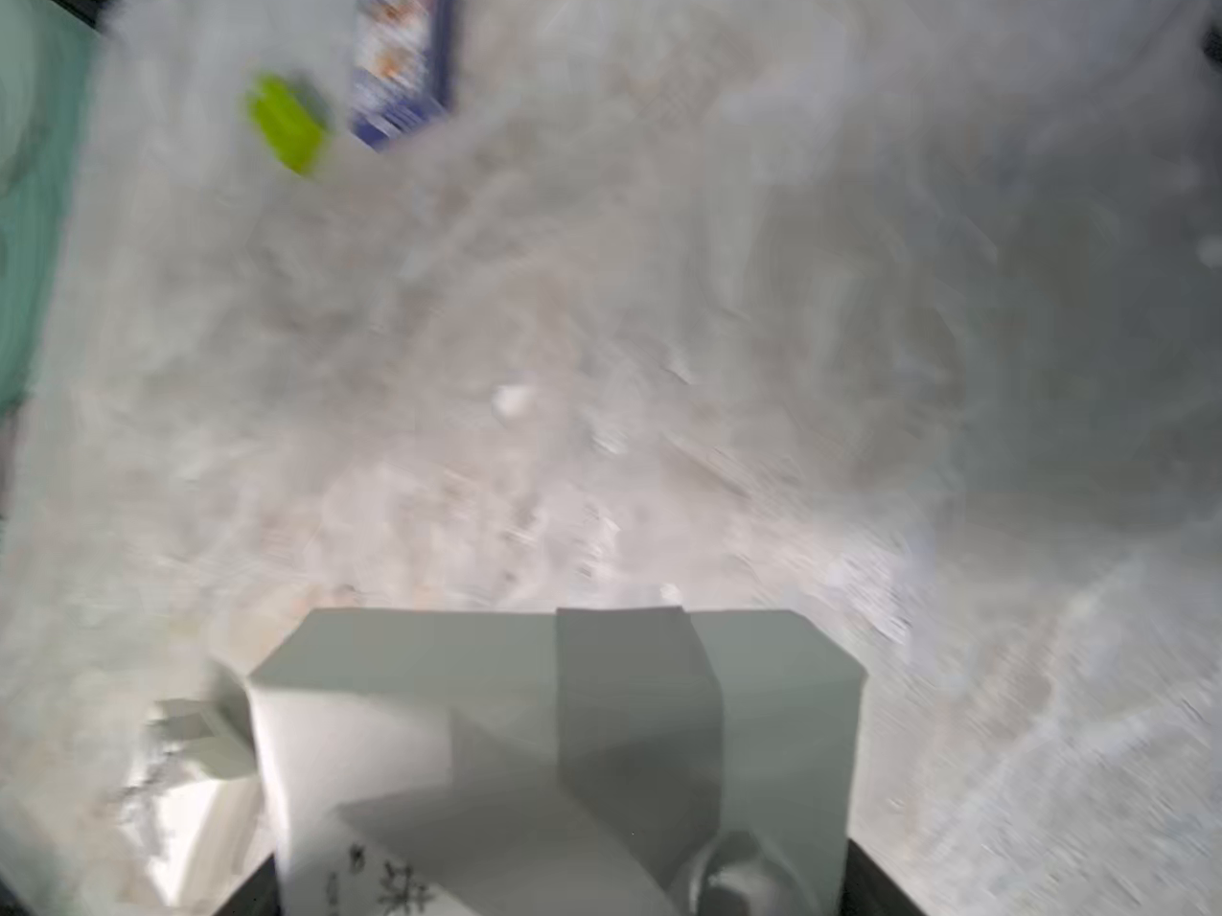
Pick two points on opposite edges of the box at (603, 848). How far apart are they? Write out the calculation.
True span ≈ 6.8 cm
Edge pixels: (276, 850), (845, 847)
Span in pixels = √((845 − 276)² + (850 − 847)²) = 569 px
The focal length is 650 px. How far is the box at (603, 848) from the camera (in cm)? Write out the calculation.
Distance = focal length × true span / span in pixels = 650 × 6.8 / 569 = 7.8 cm
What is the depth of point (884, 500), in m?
0.23
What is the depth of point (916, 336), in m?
0.23
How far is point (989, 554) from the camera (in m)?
0.21
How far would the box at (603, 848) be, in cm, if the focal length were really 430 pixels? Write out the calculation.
Distance = focal length × true span / span in pixels = 430 × 6.8 / 569 = 5.1 cm
